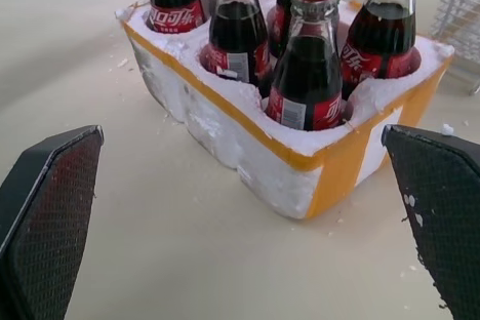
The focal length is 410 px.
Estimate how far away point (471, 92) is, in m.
0.423
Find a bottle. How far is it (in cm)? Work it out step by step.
Pixel: (377, 51)
Opposite edges: (355, 18), (414, 25)
Size in the image = sqrt((414 - 355)**2 + (25 - 18)**2) = 59 px
Real size ~ 4.1 cm
Depth = focal length * real size / size in the image = 410 * 4.1 / 59 = 28.5 cm
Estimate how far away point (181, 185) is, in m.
0.373
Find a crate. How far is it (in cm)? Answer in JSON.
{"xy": [300, 171], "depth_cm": 26.4}
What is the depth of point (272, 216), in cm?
33.8
